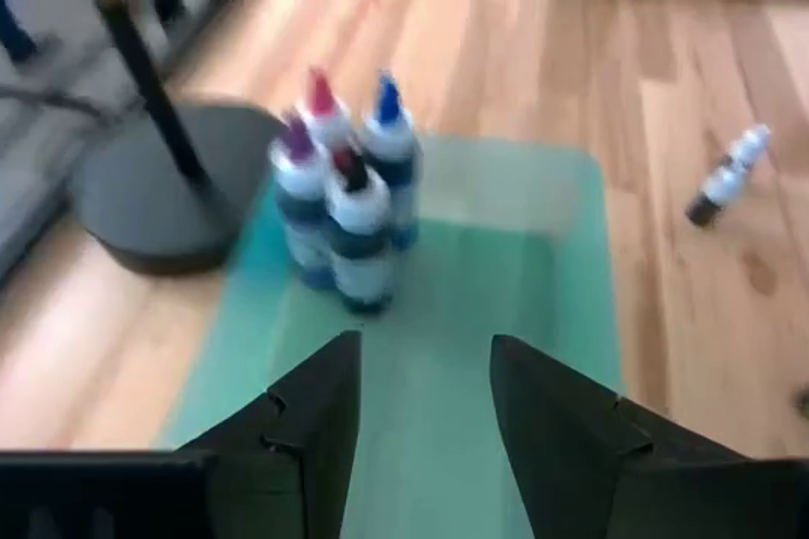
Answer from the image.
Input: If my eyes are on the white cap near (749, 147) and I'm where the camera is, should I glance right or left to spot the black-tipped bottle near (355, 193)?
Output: Left.
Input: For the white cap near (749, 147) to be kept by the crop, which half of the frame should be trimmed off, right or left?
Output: Left.
